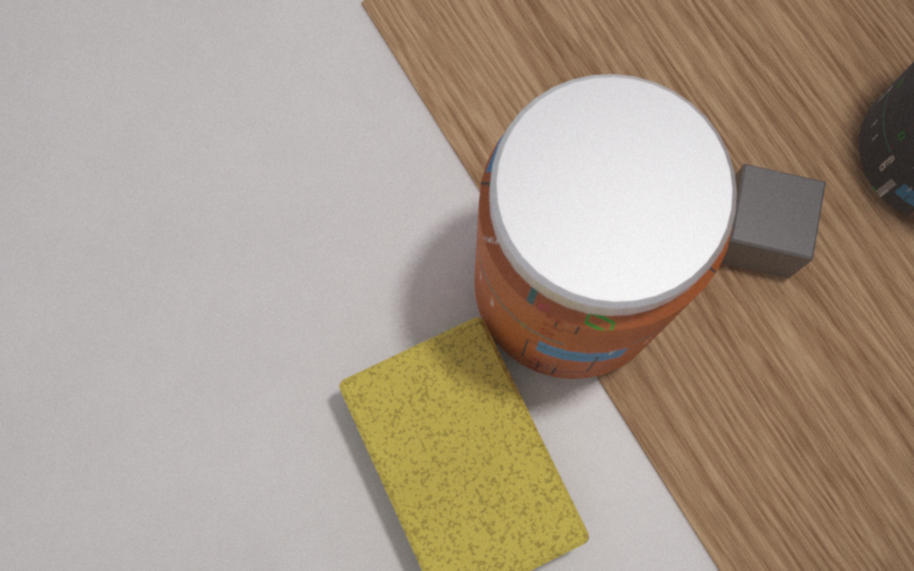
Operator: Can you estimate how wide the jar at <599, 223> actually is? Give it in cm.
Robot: Around 8.0 cm, I'd say.
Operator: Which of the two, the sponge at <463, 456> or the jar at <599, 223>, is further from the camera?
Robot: The sponge is further away.
